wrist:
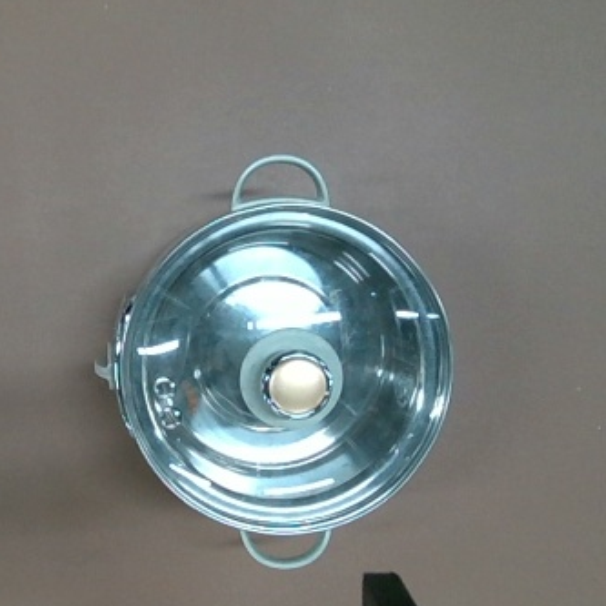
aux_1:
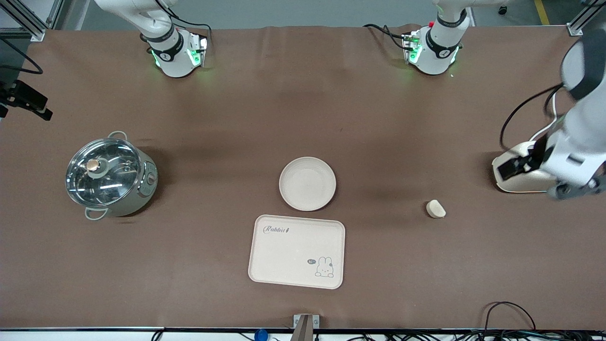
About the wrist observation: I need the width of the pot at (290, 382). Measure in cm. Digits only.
25.6
